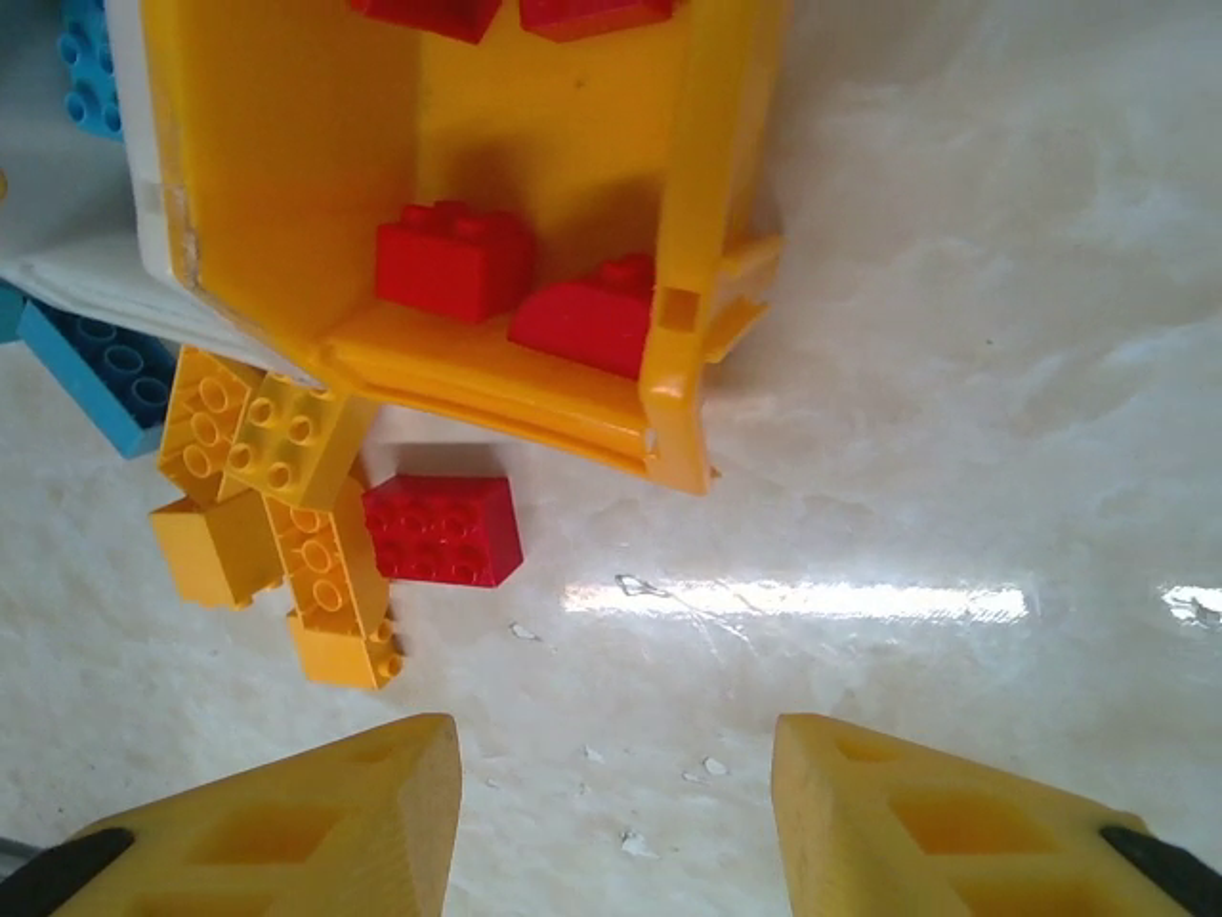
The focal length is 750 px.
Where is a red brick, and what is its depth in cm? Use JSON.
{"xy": [443, 530], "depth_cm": 24.1}
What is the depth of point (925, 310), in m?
0.184
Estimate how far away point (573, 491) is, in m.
0.243
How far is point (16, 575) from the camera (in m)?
0.405
